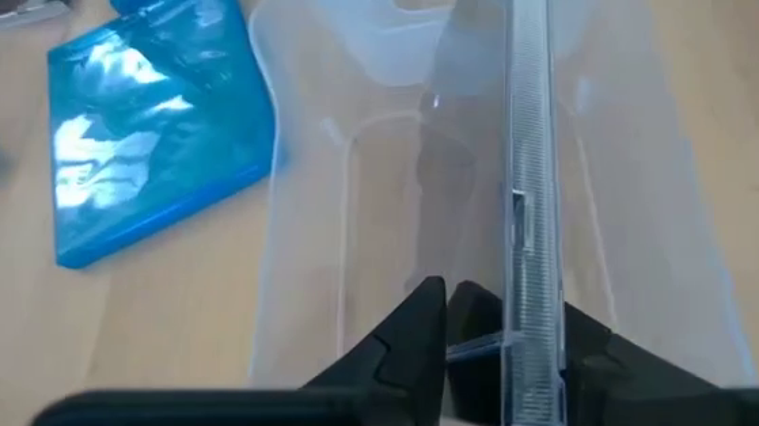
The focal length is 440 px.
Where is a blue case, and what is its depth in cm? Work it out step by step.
Pixel: (160, 124)
Edges: (51, 165), (257, 67)
Span in pixels = sqrt((257 - 51)**2 + (165 - 67)**2) = 228 px
Actual span ~ 13.5 cm
Distance = focal length * actual span / span in pixels = 440 * 13.5 / 228 = 26.1 cm
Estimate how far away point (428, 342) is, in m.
0.07
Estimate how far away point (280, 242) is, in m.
0.22
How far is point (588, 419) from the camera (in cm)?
6.6
